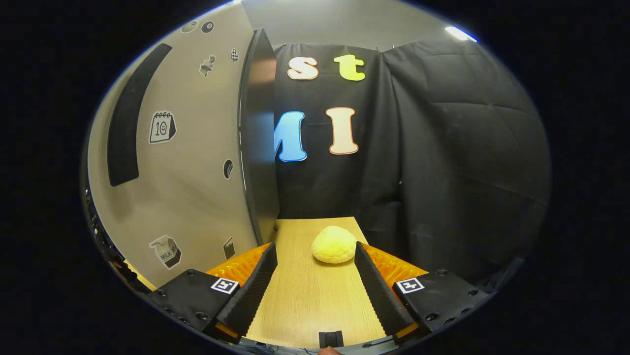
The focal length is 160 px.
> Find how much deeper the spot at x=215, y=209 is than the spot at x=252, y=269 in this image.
0.141 m
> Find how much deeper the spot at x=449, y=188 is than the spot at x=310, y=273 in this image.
0.127 m
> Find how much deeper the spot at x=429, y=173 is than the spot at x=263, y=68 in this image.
0.254 m
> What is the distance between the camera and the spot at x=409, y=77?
0.580 m
